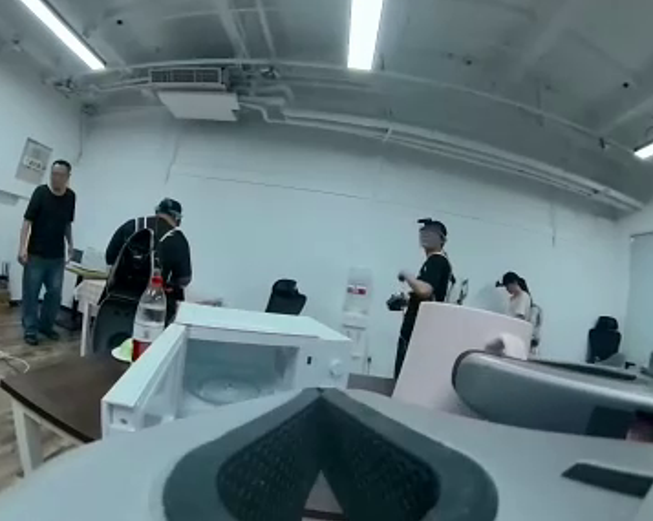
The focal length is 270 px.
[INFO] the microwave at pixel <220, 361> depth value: 0.8m.
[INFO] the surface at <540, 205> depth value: 3.1m.
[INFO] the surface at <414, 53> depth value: 2.5m.
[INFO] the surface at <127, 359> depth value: 0.8m.
